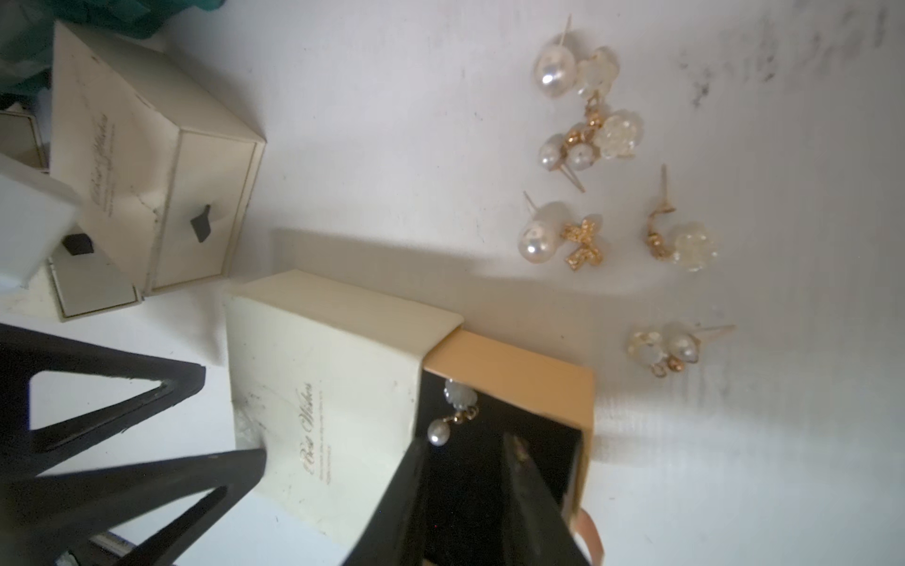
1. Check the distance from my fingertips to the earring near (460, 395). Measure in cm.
The earring near (460, 395) is 1.8 cm away.
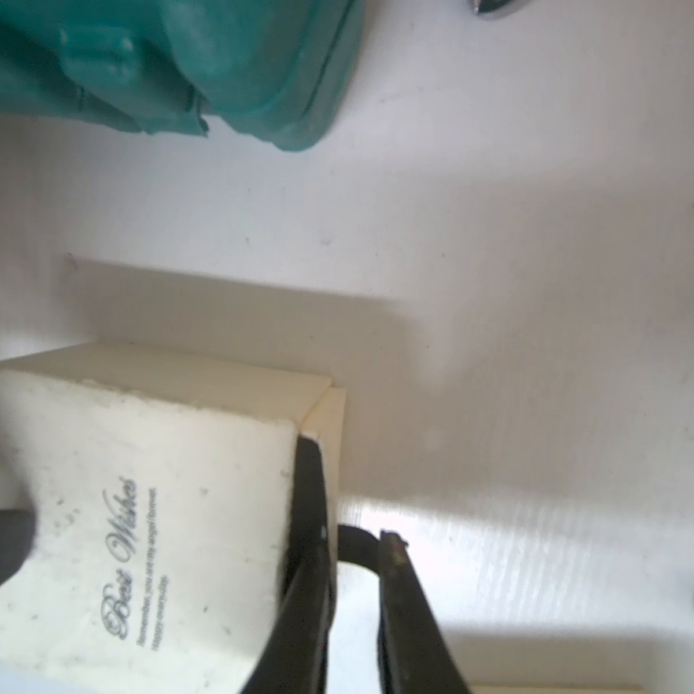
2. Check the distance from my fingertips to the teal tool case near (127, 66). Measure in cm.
The teal tool case near (127, 66) is 10.8 cm away.
